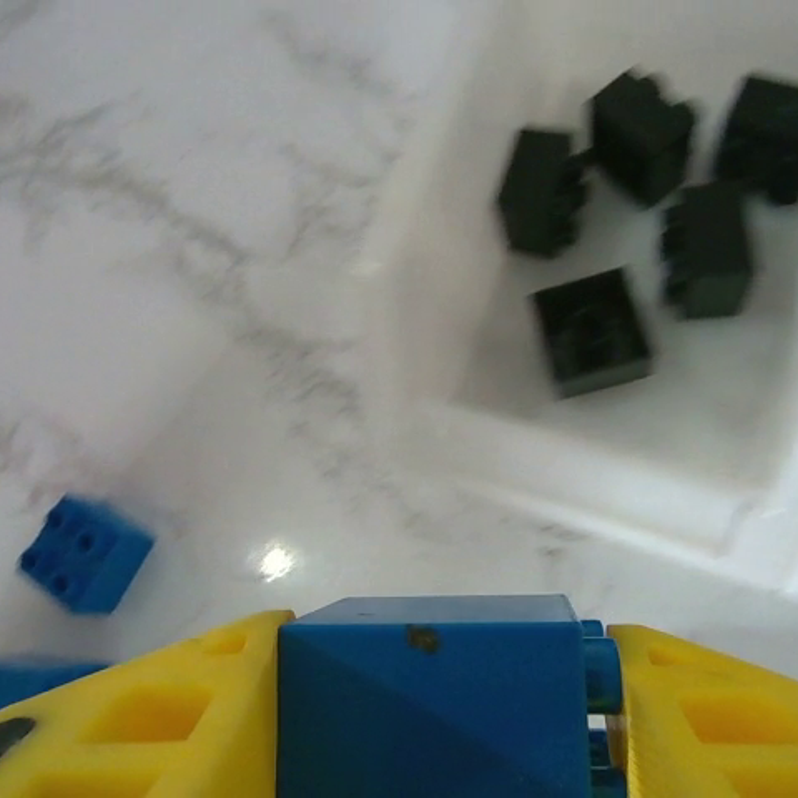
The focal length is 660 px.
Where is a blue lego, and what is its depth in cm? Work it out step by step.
Location: (87, 556)
Opposite edges: (41, 527), (128, 582)
Size in pixels = √((128 − 41)² + (582 − 527)²) = 103 px
Physical size ≈ 3.6 cm
Distance = focal length × physical size / size in pixels = 660 × 3.6 / 103 = 23.1 cm
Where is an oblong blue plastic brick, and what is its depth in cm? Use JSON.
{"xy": [600, 649], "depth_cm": 8.1}
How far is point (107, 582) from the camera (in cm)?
22.9
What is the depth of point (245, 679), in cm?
7.2
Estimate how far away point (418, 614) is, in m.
0.085
